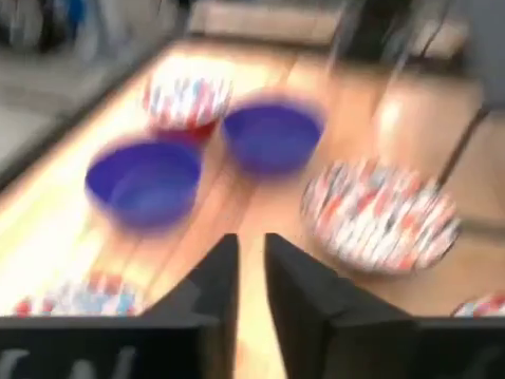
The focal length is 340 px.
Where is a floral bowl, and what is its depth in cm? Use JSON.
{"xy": [378, 214], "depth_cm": 32.7}
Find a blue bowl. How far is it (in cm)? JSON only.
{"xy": [144, 184], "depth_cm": 38.9}
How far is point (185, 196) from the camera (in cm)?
32.9
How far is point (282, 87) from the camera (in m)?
0.53
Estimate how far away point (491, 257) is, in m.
0.30
